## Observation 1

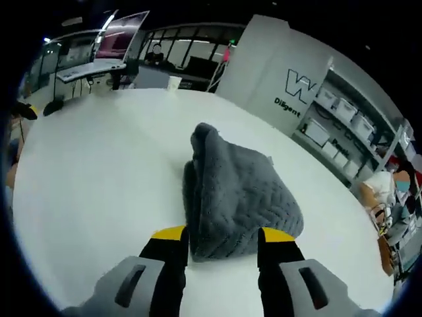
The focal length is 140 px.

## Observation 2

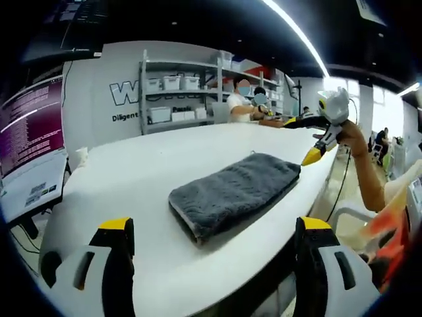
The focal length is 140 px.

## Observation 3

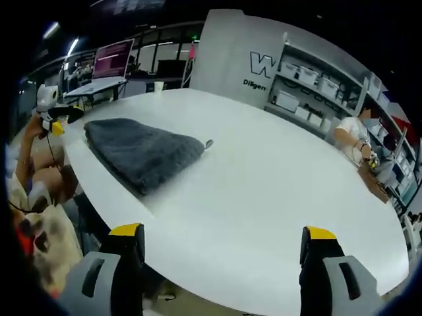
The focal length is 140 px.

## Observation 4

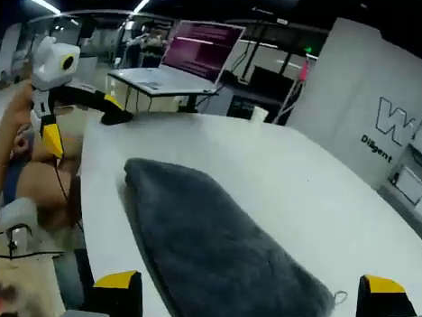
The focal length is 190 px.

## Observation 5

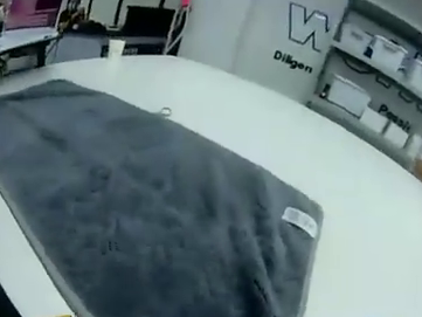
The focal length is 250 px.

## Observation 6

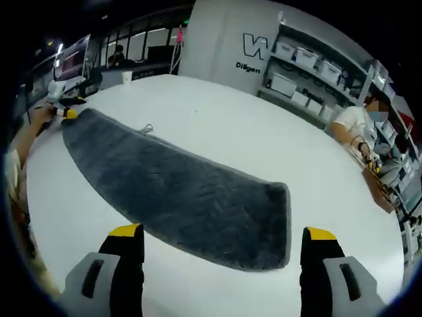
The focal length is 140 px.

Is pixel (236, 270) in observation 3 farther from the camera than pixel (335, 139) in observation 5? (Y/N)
N
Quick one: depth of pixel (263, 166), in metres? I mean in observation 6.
0.3
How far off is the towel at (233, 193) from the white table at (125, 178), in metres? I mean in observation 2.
0.4
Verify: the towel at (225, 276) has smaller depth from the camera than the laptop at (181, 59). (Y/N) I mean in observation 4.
Y
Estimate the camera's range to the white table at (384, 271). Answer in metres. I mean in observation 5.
0.3
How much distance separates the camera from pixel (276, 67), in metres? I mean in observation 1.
1.9
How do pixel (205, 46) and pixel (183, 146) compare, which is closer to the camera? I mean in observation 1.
pixel (183, 146)
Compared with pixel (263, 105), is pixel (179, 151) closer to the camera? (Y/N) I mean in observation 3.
Y
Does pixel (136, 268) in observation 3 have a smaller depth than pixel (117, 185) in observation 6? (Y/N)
Y
